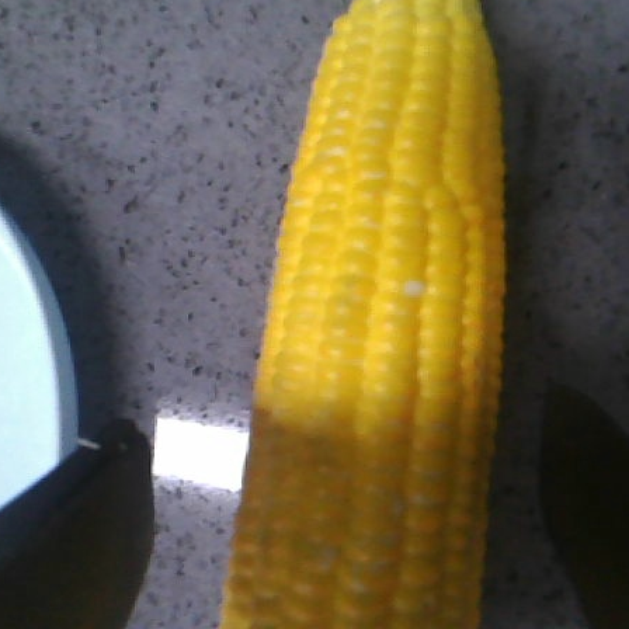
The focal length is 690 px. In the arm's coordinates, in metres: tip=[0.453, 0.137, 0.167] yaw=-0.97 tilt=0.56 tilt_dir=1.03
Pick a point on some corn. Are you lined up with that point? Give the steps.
Corn: pixel (361, 520)
Going straight down, the gripper lands at: (354, 465)
Offset right in the picture ≈ 0.002 m
Offset up in the picture ≈ -0.008 m
Picture right, in the arm's axes = (cos(yaw), sin(yaw)) = (cos(-0.97), sin(-0.97)) = (0.565, -0.825)
Picture up, in the arm's axes = (-sin(yaw), cos(yaw)) = (0.825, 0.565)
Move = offset right × picture right + offset up × picture up = 0.002 × (0.565, -0.825) + (-0.008) × (0.825, 0.565) = (-0.005, -0.006) m
Goal = tip + move = (0.453, 0.137) + (-0.005, -0.006) = (0.448, 0.131) m
Distance to move = √((-0.005)² + (-0.006)²) = 0.008 m
Lined up (within 0.02 m)? 0.008 < 0.02, so yes
